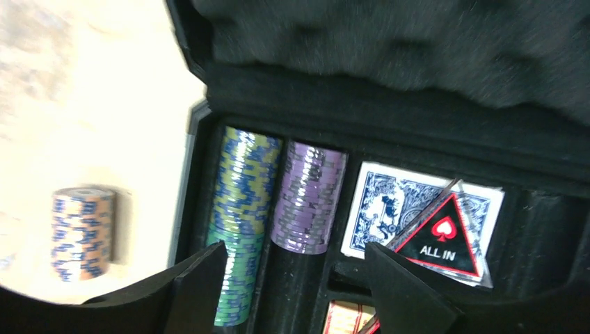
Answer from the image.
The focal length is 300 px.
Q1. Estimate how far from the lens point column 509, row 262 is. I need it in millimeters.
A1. 209 millimeters.

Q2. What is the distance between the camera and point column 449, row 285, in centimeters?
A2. 8.3 centimeters.

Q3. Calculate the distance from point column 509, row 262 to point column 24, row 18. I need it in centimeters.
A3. 43.8 centimeters.

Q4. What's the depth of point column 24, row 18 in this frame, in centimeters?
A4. 26.2 centimeters.

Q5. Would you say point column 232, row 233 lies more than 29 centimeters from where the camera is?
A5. No.

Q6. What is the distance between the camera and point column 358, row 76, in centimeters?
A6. 17.2 centimeters.

